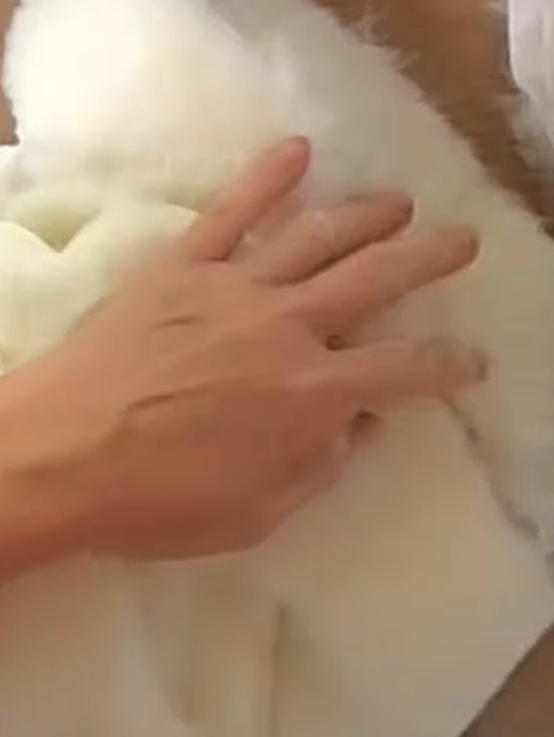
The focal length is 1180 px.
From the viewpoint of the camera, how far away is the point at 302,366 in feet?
1.077

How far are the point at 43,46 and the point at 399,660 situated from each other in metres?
0.232

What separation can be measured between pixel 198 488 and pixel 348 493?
0.065 m

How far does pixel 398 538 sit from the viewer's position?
14.90 inches

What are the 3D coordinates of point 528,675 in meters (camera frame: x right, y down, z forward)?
(0.096, 0.118, 0.481)

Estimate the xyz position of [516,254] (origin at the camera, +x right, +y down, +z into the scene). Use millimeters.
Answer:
(84, -41, 429)

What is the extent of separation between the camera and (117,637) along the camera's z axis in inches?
13.79

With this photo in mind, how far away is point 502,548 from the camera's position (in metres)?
0.387

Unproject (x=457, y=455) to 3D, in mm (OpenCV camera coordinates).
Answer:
(55, 26, 377)

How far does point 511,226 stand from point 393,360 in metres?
0.111

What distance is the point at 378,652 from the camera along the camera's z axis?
0.386 metres

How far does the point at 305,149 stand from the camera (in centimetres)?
36.5

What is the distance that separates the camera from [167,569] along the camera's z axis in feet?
1.156

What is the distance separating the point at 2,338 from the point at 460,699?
0.188m

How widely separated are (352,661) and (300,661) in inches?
0.67

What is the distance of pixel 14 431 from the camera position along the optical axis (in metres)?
0.303

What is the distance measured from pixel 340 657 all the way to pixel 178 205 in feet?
0.496

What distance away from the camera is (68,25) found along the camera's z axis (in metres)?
0.385
